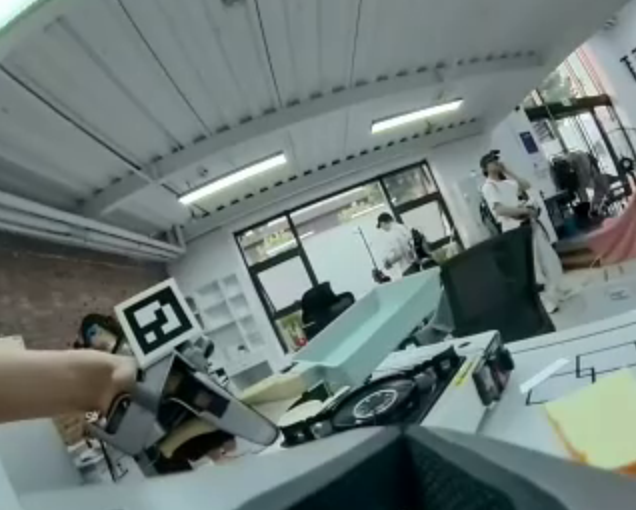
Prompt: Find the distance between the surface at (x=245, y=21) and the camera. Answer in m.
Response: 1.81 metres

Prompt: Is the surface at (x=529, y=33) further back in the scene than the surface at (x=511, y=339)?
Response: Yep

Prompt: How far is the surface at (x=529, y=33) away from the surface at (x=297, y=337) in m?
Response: 4.77 metres

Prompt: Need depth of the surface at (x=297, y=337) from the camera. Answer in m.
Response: 4.14 metres

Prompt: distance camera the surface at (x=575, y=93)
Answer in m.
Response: 3.39 metres

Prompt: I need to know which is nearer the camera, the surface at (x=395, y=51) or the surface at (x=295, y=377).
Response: The surface at (x=295, y=377)

